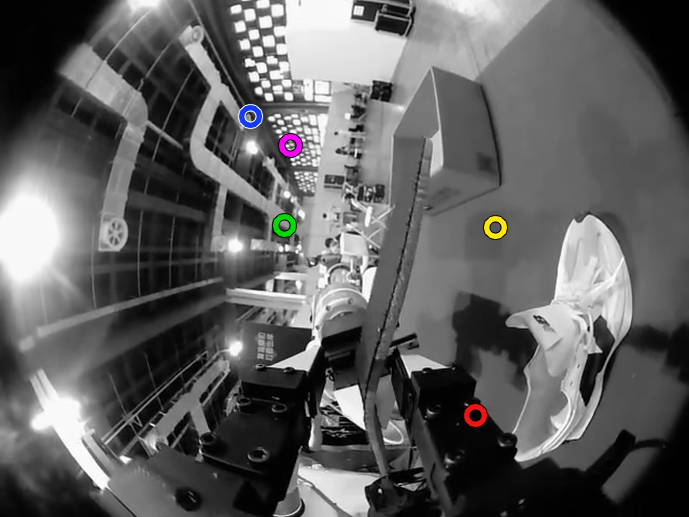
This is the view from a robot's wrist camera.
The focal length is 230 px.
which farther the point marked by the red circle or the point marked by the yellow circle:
the point marked by the yellow circle
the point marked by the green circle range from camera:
7.53 m
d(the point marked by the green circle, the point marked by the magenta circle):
2.88 m
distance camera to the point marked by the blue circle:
5.60 m
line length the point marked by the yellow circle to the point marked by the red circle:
0.43 m
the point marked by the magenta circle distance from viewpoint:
6.92 m
